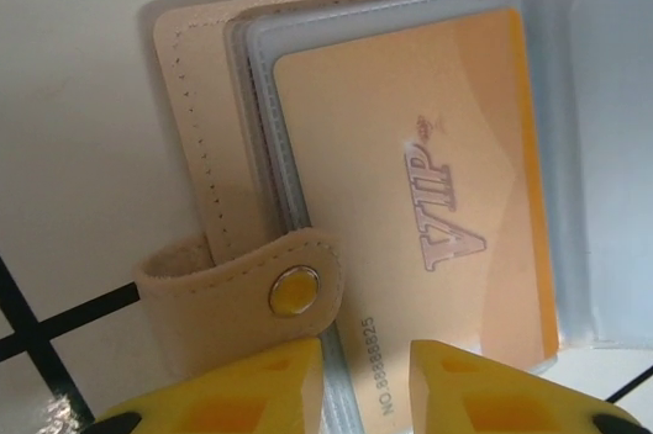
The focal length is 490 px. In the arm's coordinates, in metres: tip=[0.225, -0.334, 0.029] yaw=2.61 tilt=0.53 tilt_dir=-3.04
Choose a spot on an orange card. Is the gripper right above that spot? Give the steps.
Orange card: at (399, 218)
Going straight down, the gripper lands at: (342, 336)
Error right in the picture ~ 0.012 m
Error up in the picture ~ 0.025 m
Picture right, in the arm's axes = (cos(yaw), sin(yaw)) = (cos(2.61), sin(2.61)) = (-0.862, 0.507)
Picture up, in the arm's axes = (-sin(yaw), cos(yaw)) = (-0.507, -0.862)
Move = error right * picture right + error up * picture up = 0.012 * (-0.862, 0.507) + 0.025 * (-0.507, -0.862) = (-0.023, -0.015) m
New position = tip + move = (0.225, -0.334) + (-0.023, -0.015) = (0.202, -0.349) m
Length of the move = sqrt((-0.023)**2 + (-0.015)**2) = 0.027 m
Lined up (within 0.02 m)? 0.027 >= 0.02, so no
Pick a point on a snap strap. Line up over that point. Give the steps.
Snap strap: at (245, 297)
Going straight down, the gripper lands at: (342, 336)
Error right in the picture ~ -0.023 m
Error up in the picture ~ 0.017 m
Picture right, in the arm's axes = (cos(yaw), sin(yaw)) = (cos(2.61), sin(2.61)) = (-0.862, 0.507)
Picture up, in the arm's axes = (-sin(yaw), cos(yaw)) = (-0.507, -0.862)
Move = error right * picture right + error up * picture up = -0.023 * (-0.862, 0.507) + 0.017 * (-0.507, -0.862) = (0.011, -0.026) m
New position = tip + move = (0.225, -0.334) + (0.011, -0.026) = (0.236, -0.360) m
Length of the move = sqrt(0.011**2 + (-0.026)**2) = 0.028 m
Already lined up (within 0.02 m)? 0.028 >= 0.02, so no
